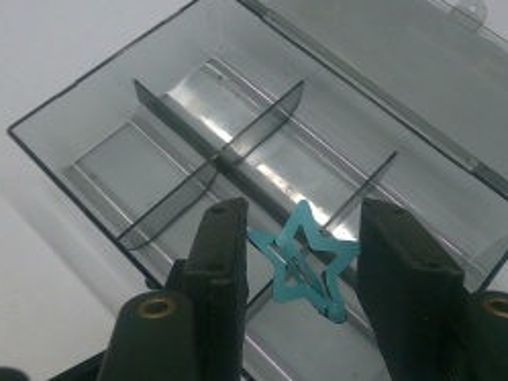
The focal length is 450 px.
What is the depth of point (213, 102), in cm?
24.3
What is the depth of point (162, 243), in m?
0.211
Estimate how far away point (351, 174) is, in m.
0.229
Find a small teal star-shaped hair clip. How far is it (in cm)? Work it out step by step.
Pixel: (313, 286)
Endpoints: (277, 301), (328, 237)
Size in pixels = sqrt((328 - 277)^2 + (301 - 237)^2) = 82 px
Actual size: about 1.6 cm
Distance = focal length * actual size / size in pixels = 450 * 1.6 / 82 = 8.8 cm
